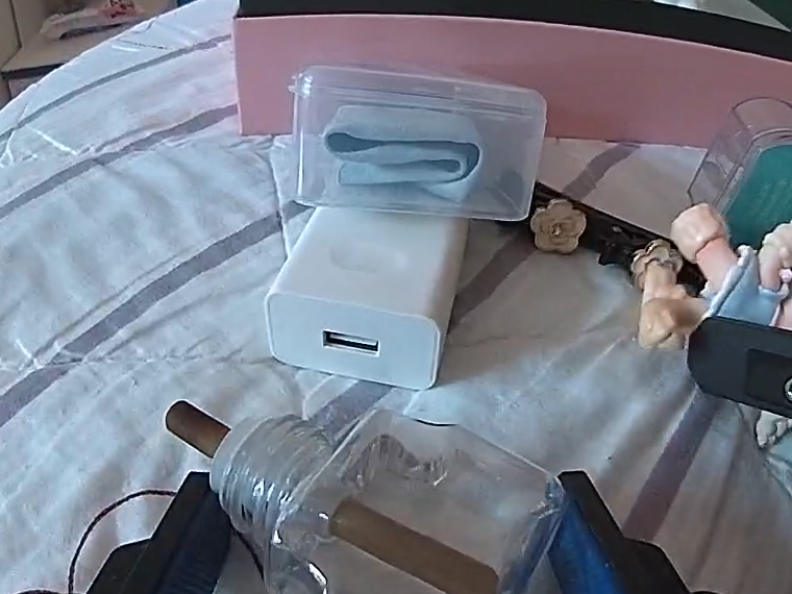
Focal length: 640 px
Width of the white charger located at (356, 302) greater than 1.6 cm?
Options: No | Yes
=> Yes
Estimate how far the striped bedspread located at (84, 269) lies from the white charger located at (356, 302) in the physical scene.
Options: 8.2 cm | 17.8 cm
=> 8.2 cm
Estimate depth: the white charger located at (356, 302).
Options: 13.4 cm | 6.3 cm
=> 13.4 cm
